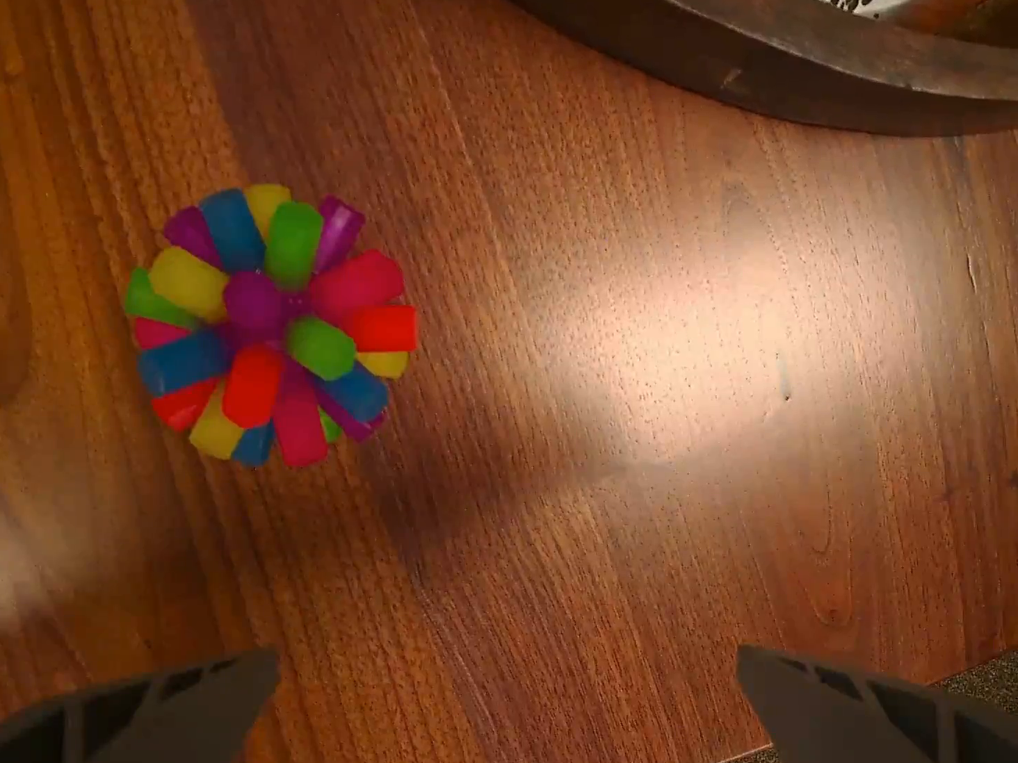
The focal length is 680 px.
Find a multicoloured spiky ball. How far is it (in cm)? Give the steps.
Pixel: (270, 332)
Endpoints: (224, 191), (319, 460)
Apparent span = √((319 - 224)² + (460 - 191)²) = 285 px
Real span ≈ 6.8 cm
Depth = focal length · real span / apparent span = 680 · 6.8 / 285 = 16.2 cm
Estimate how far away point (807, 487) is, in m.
0.227
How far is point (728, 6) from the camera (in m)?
0.151
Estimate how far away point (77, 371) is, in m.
0.213
